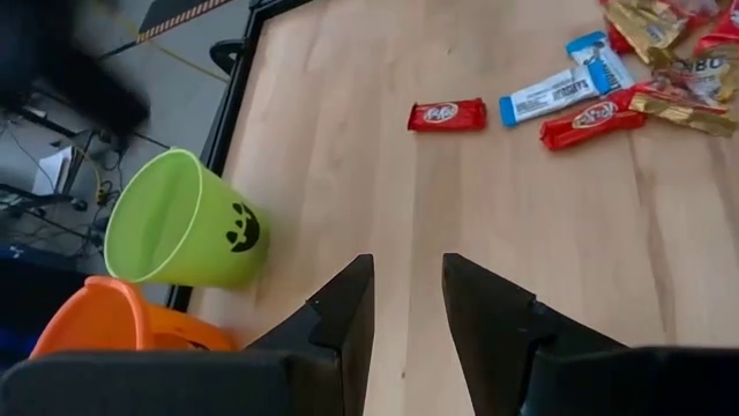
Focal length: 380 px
- In a top-bottom mirrored copy of this photo, which side shows the orange bucket seen at (106,319), left or right?
- left
- Is the red candy bar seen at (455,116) inside a full-height crop that spans from the image's right edge to the gripper?
- yes
